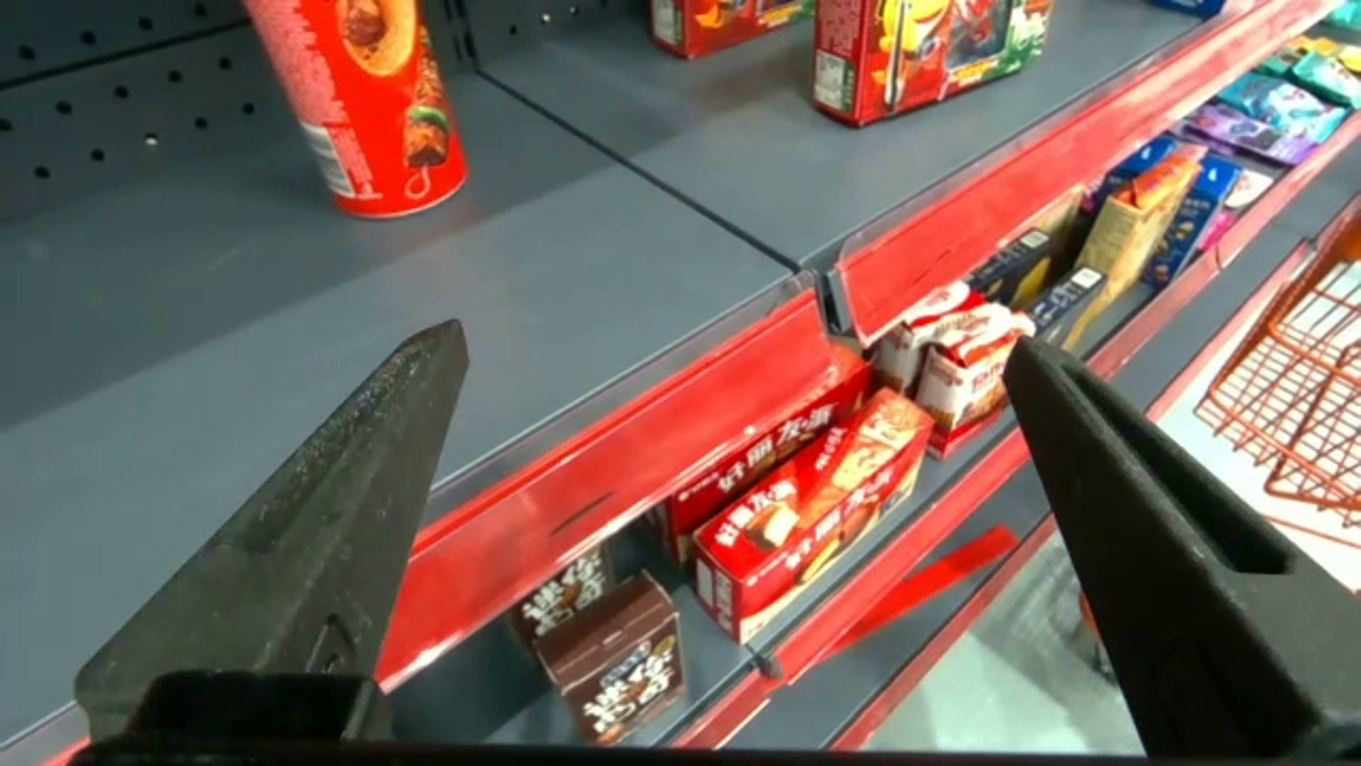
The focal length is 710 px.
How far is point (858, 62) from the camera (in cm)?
34.7
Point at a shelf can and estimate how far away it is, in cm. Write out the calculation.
Pixel: (364, 96)
Endpoints: (298, 117), (437, 72)
Size in the image = sqrt((437 - 298)**2 + (117 - 72)**2) = 146 px
Real size ~ 6.1 cm
Depth = focal length * real size / size in the image = 710 * 6.1 / 146 = 29.7 cm
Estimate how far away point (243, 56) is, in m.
0.373
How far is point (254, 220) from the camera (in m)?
0.340
